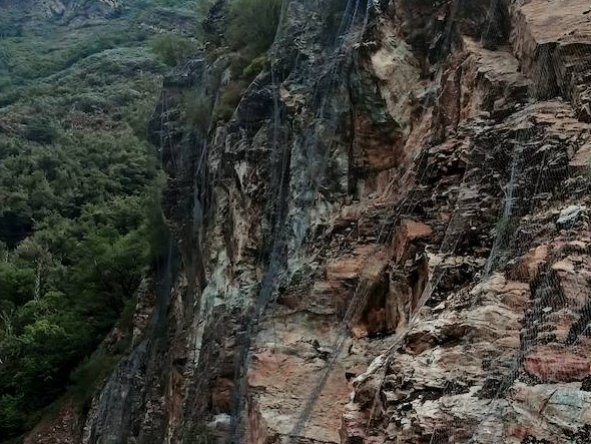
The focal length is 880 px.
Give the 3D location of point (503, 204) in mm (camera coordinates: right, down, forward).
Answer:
(3912, -332, 16666)

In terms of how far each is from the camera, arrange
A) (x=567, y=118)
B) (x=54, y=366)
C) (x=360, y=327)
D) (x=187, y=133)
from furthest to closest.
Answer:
(x=54, y=366) > (x=187, y=133) > (x=360, y=327) > (x=567, y=118)

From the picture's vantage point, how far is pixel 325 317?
2283 cm

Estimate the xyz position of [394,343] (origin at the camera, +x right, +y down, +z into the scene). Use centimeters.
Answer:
(195, 239, 1767)

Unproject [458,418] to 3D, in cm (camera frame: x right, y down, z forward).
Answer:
(254, 305, 1395)

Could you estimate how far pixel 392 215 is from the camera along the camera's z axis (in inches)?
839

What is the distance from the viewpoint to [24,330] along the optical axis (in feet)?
199

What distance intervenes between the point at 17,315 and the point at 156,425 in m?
31.6

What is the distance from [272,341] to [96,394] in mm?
28571

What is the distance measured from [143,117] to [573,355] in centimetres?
4799

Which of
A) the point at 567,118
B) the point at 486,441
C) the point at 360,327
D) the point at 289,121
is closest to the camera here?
the point at 486,441

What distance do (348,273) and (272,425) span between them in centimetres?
418

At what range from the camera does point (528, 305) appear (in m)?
14.3

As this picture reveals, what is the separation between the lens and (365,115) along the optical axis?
78.6 feet

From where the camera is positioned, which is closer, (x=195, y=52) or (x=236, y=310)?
(x=236, y=310)

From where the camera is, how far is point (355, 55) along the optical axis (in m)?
24.1

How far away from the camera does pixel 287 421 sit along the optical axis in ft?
71.1

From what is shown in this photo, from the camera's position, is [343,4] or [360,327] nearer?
[360,327]

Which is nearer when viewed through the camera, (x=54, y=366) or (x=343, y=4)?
(x=343, y=4)

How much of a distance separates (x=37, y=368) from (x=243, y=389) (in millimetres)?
36146

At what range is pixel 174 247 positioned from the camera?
4116cm

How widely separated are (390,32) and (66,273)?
49.7 m

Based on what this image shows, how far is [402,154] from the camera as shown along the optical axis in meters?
22.9
